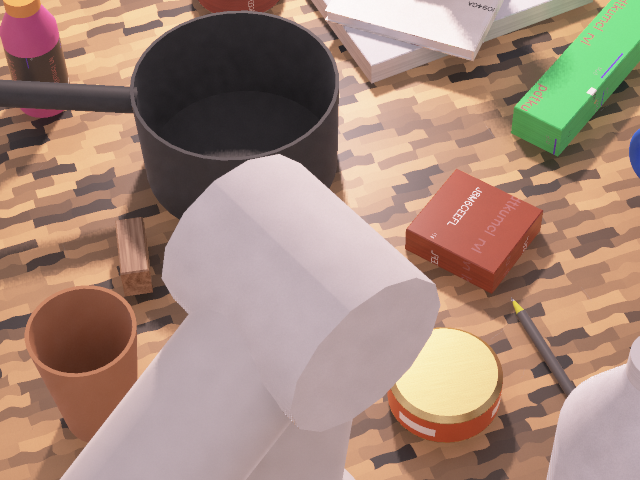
The depth of the block located at (133, 256) is 3.8 feet.
The distance from the camera to the bottle located at (33, 47) comes out to 4.0 feet.
The spot at (43, 31) sits deeper in the scene than the spot at (441, 397), by 0.5 feet.
The range from the camera to the can located at (449, 388) is 3.5 feet.
From the block located at (133, 256) to the bottle located at (33, 47) it is 0.7 feet.
Seen from the camera, the pot located at (215, 101) lies at a depth of 4.2 feet.
